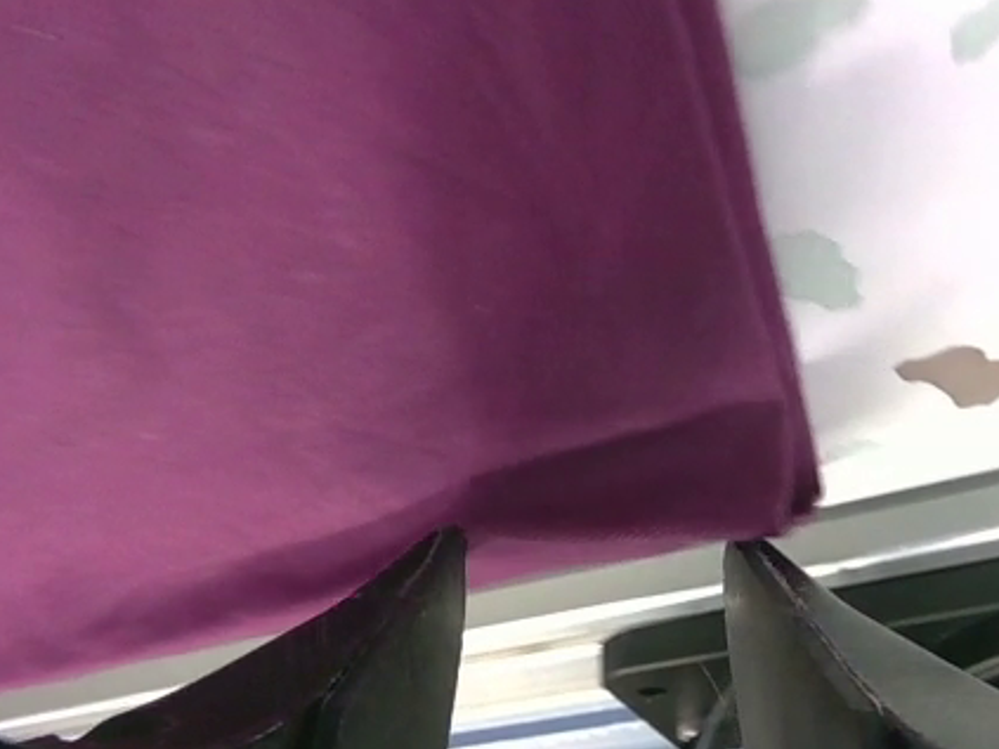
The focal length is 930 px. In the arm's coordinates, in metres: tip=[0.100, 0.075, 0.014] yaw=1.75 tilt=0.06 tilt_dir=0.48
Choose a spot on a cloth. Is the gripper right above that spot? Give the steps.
Cloth: pixel (291, 209)
Where the gripper would land: (593, 517)
Error right in the picture ≈ -0.033 m
Error up in the picture ≈ 0.063 m
Picture right, in the arm's axes = (cos(yaw), sin(yaw)) = (cos(1.75), sin(1.75)) = (-0.178, 0.984)
Picture up, in the arm's axes = (-sin(yaw), cos(yaw)) = (-0.984, -0.178)
Move = error right × picture right + error up × picture up = -0.033 × (-0.178, 0.984) + 0.063 × (-0.984, -0.178) = (-0.056, -0.044) m
Target = tip + move = (0.100, 0.075) + (-0.056, -0.044) = (0.044, 0.031) m
Length of the move = √((-0.056)² + (-0.044)²) = 0.071 m
Lined up (within 0.02 m)? 0.071 ≥ 0.02, so no
